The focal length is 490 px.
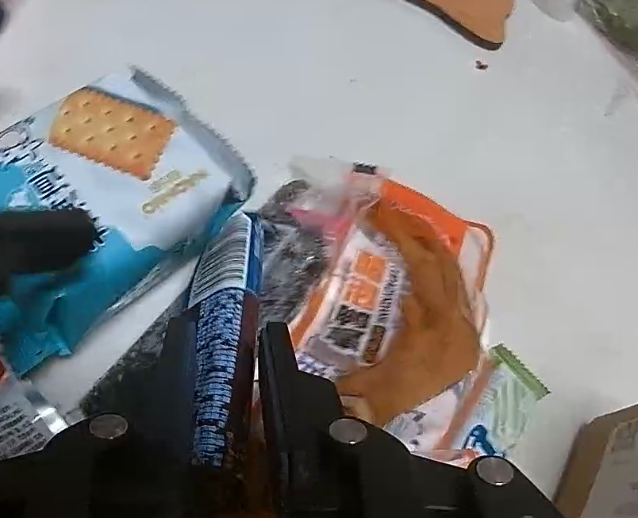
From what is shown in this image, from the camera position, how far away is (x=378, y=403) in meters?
0.142

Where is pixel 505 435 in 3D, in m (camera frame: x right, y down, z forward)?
(0.079, 0.072, 0.181)

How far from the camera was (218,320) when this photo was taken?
0.125m

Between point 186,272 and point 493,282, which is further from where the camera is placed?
point 493,282

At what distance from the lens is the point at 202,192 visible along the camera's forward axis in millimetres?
150

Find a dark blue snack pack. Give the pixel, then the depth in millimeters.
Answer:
(220, 307), 128 millimeters

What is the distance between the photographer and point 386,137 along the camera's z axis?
0.248 m

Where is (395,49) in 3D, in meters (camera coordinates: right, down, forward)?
(0.053, -0.130, 0.289)

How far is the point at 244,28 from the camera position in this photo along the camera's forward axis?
256 mm

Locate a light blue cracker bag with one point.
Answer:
(97, 206)

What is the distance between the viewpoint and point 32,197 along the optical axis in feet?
0.424

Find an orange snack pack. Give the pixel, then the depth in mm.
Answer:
[403, 291], 186 mm

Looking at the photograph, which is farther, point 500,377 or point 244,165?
point 500,377

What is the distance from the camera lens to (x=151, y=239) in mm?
138

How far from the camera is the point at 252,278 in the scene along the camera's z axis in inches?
5.42

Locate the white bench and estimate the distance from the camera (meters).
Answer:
(300, 85), 0.247 meters

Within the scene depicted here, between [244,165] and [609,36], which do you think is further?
[609,36]

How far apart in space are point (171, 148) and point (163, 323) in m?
0.062

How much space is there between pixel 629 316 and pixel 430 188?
156mm

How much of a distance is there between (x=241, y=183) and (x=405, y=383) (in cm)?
8.5

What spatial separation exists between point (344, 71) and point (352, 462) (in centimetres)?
23.1
